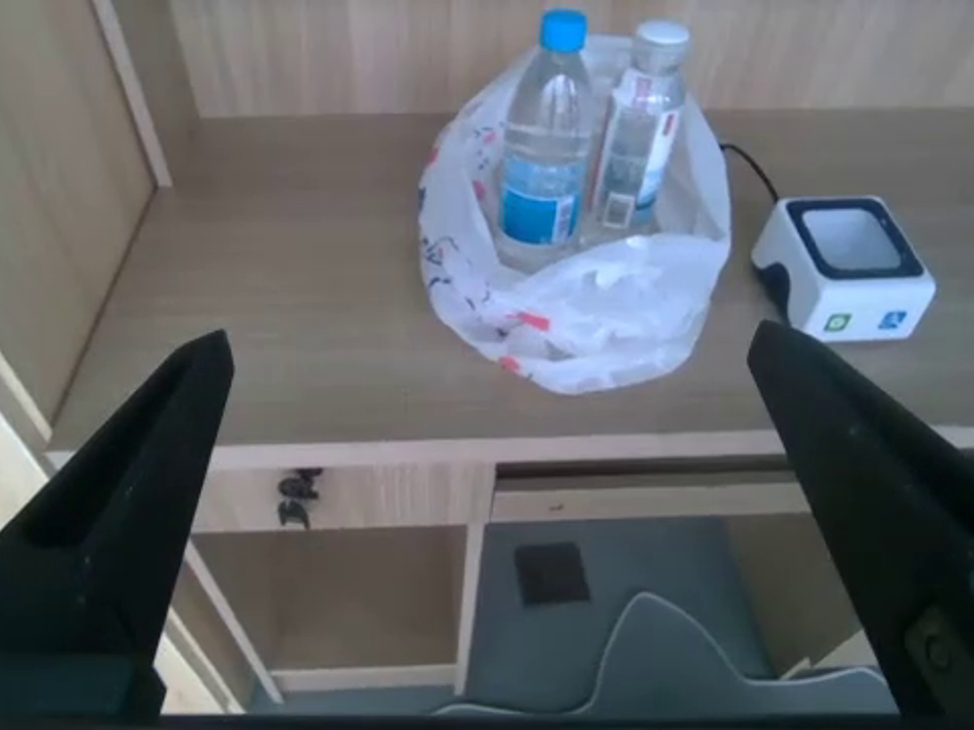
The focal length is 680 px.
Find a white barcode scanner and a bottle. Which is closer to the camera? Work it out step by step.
White barcode scanner: pixel (847, 282), depth ≈ 50.5 cm
Bottle: pixel (550, 112), depth ≈ 44.9 cm
Compare the depths: 44.9 < 50.5
Answer: bottle
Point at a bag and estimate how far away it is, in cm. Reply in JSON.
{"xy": [585, 325], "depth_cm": 43.7}
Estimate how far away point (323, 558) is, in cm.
97.9
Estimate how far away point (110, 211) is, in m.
0.559
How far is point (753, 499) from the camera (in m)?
0.569
